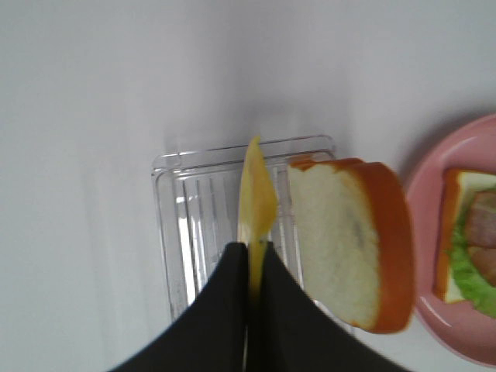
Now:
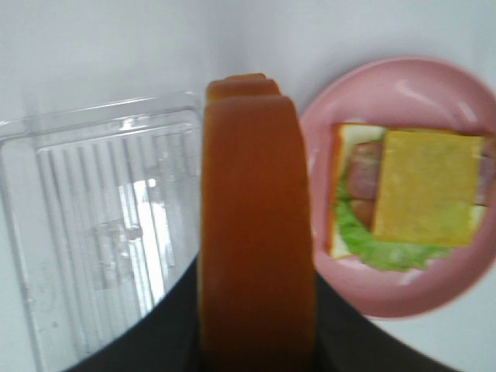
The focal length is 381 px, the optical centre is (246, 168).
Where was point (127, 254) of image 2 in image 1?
hidden
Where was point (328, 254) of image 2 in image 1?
[441, 298]
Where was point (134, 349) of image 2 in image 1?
on the gripper
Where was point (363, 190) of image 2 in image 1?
[482, 237]
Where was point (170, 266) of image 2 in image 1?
hidden
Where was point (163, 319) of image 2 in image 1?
on the gripper
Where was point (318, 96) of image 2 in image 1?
[439, 145]
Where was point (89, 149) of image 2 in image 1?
[220, 181]
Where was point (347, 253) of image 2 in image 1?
[460, 298]
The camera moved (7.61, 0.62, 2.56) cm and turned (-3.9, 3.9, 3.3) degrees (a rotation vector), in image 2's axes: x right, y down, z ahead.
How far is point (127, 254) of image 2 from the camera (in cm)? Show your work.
In image 1: hidden, so can't triangulate
Depth by eye ≈ 30.4 cm
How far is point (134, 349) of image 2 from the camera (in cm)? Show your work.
In image 1: it moves with the camera, so can't triangulate
Depth by eye ≈ 6.5 cm
